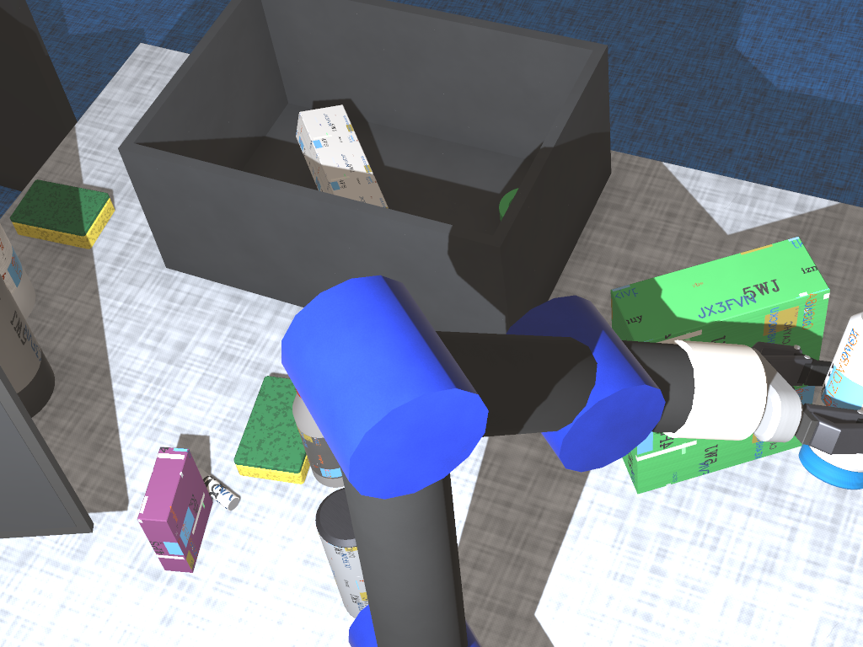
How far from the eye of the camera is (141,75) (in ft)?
5.389

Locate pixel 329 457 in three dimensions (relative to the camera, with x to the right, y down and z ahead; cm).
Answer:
(-8.7, 11.4, 123.1)

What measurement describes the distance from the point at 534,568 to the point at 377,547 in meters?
0.399

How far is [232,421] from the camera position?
52.27 inches

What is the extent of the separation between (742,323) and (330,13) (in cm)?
58.1

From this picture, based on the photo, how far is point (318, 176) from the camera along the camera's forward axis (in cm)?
144.2

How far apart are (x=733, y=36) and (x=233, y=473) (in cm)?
182.7

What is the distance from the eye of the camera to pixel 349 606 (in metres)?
1.172

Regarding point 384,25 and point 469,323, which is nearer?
point 469,323

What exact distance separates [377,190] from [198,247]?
0.183m

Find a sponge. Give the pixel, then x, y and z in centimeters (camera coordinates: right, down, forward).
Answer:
(273, 436), at (-14.0, 10.1, 128.1)

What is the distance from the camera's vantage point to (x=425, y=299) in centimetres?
130.1

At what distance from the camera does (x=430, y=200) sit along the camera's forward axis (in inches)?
57.72

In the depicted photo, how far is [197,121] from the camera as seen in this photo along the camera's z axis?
4.651 ft

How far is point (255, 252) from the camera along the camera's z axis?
4.464 ft

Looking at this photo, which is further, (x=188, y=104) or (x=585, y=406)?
(x=188, y=104)

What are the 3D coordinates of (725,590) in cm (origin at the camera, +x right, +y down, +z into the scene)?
(23.7, 21.6, 116.6)

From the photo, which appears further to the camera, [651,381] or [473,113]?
[473,113]
